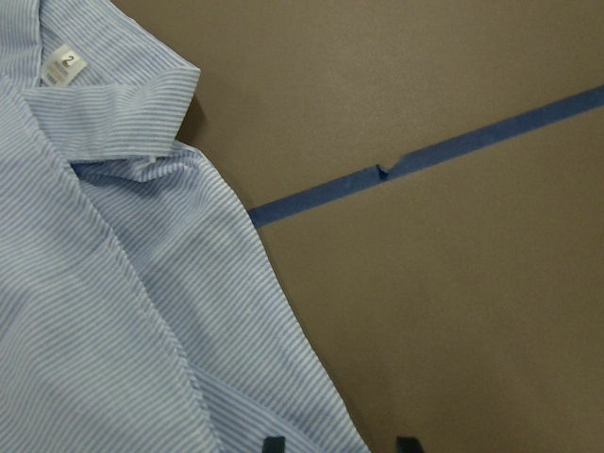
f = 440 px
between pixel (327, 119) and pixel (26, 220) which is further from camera pixel (327, 119)
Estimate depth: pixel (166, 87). 20.4 centimeters
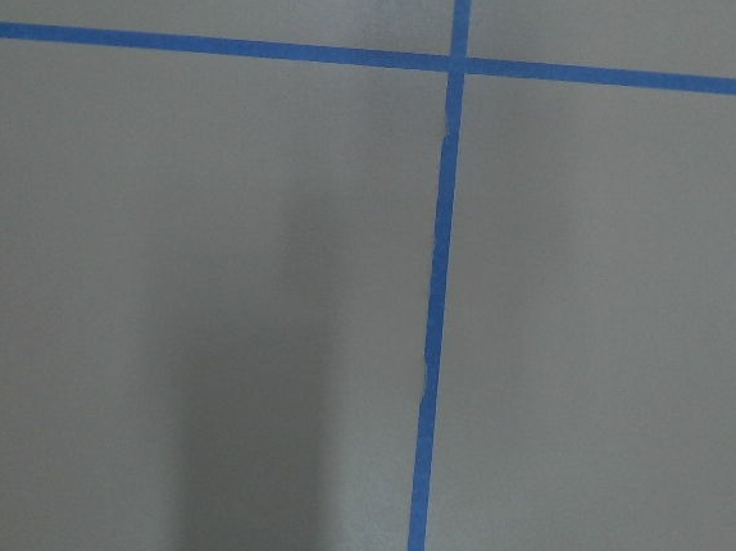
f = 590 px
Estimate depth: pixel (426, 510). 35.3 centimeters
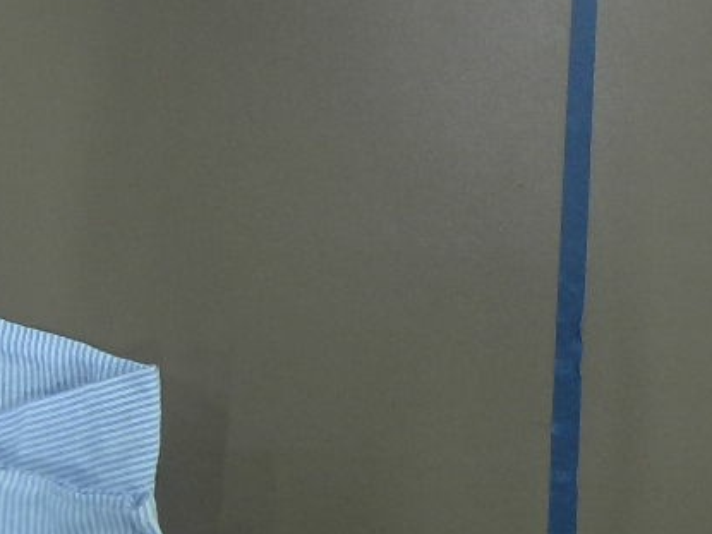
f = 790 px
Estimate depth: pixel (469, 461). 28.6 centimeters
